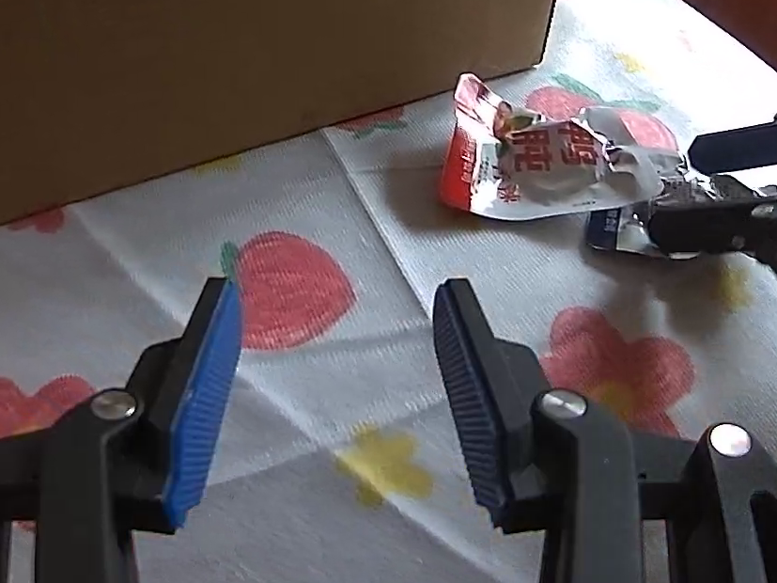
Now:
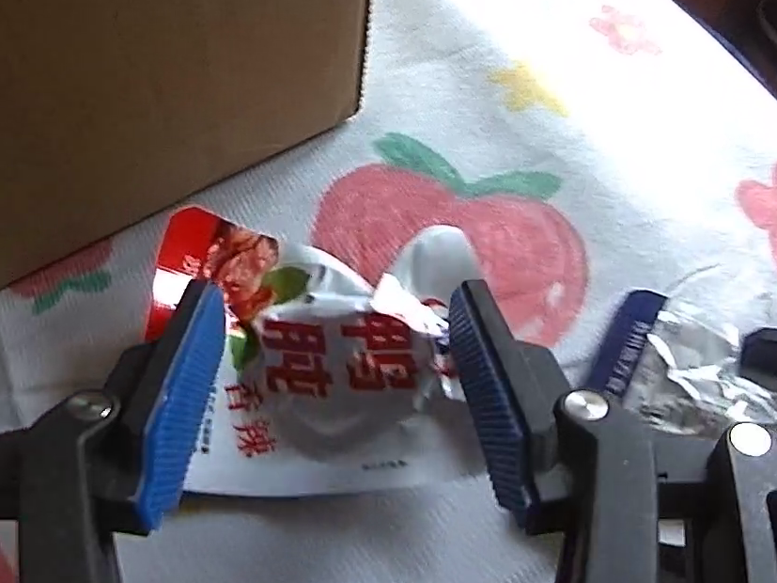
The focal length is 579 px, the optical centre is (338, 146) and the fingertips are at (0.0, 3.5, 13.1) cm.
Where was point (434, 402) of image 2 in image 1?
[607, 177]
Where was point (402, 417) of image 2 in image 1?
[591, 183]
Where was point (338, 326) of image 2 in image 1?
[556, 129]
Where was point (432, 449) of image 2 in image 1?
[608, 197]
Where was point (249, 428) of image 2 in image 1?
[504, 188]
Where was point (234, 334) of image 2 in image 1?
[494, 142]
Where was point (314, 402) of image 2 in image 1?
[541, 174]
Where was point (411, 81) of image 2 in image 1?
[569, 52]
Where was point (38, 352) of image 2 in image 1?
[362, 155]
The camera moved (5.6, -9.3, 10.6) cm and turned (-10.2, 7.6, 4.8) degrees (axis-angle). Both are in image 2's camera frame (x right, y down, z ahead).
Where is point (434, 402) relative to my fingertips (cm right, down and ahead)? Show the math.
Same point in image 1: (607, 177)
Lens distortion: noticeable, but triangulation still works here
Without the rotation = (607, 177) rotated by (10.2, -7.6, -4.8) degrees = (518, 56)
Parallax in y = 56 − 402 = -346 px
Pixels from centre = 56 − 146 = -90 px
Depth = (focal length × move down − pixels from centre × move ahead) ÷ parallax = (579 × (-9.3) − (-90) × 10.6) ÷ (-346) = (-5384.7 − (-954)) ÷ (-346) = -4430.7 ÷ (-346) = 12.8 cm
Right of the camera ≈ 2.3 cm
Down from the camera ≈ 6.2 cm
From the fingertips = (right, down, depth) − fingertips = (2.3, 6.2, 12.8) − (0.0, 3.5, 13.1) = (2.3, 2.7, -0.3) cm
Is that point where the fingertips would close? no
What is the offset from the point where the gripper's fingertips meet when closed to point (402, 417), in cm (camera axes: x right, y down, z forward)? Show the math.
Same point in image 1: (591, 183)
Lens distortion: noticeable, but triangulation still works here
Without the rotation = (591, 183) rotated by (10.2, -7.6, -4.8) degrees = (503, 63)
Parallax in y = 63 − 417 = -354 px
Pixels from centre = 63 − 146 = -83 px
Depth = (focal length × move down − pixels from centre × move ahead) ÷ parallax = (579 × (-9.3) − (-83) × 10.6) ÷ (-354) = (-5384.7 − (-879.8)) ÷ (-354) = -4504.9 ÷ (-354) = 12.7 cm
Right of the camera ≈ 1.5 cm
Down from the camera ≈ 6.5 cm
From the fingertips = (right, down, depth) − fingertips = (1.5, 6.5, 12.7) − (0.0, 3.5, 13.1) = (1.5, 3.0, -0.4) cm
Is that point where the fingertips would close? no
